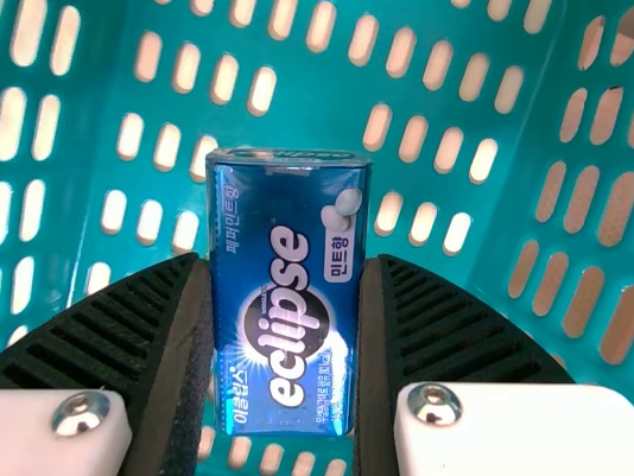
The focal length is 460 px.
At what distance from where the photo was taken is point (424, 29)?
207 mm

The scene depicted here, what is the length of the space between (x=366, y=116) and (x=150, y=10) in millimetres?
107

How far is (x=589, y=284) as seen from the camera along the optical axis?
0.157 meters

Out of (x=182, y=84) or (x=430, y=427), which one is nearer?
(x=430, y=427)

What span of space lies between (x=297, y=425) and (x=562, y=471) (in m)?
0.081

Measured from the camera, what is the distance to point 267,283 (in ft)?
0.380

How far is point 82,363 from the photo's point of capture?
0.269ft

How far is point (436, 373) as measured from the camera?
0.082 metres

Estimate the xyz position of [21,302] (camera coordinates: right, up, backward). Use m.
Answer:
(-0.127, -0.028, -0.199)

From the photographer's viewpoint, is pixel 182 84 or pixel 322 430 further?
pixel 182 84

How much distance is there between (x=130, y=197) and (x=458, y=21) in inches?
6.81

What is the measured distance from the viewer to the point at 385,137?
0.217 metres

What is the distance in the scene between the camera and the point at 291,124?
214mm

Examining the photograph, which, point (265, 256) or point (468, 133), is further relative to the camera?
point (468, 133)

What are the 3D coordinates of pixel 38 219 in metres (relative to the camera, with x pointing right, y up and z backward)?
(-0.115, 0.008, -0.190)

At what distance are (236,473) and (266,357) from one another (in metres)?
0.165

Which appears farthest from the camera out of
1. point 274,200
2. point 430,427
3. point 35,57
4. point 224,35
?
point 224,35

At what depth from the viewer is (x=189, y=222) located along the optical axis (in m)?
0.223

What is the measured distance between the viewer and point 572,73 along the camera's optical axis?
0.637ft

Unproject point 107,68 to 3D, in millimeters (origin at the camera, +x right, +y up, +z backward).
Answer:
(-92, 75, -201)

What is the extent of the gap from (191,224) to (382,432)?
0.172m

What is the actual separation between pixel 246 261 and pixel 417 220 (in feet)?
0.429

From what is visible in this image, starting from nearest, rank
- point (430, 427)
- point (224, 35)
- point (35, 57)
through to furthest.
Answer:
1. point (430, 427)
2. point (35, 57)
3. point (224, 35)
